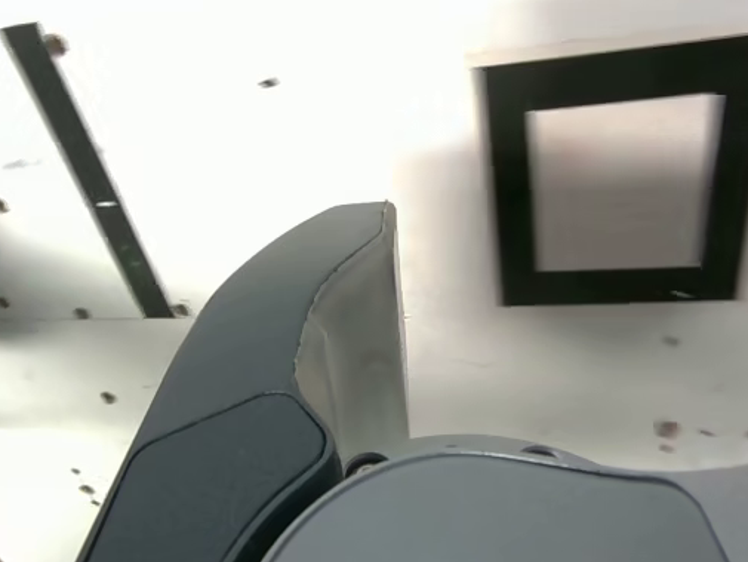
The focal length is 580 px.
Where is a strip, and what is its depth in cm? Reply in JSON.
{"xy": [83, 157], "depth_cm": 26.2}
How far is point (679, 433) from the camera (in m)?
0.28
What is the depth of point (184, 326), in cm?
30.9
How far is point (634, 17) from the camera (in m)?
0.19
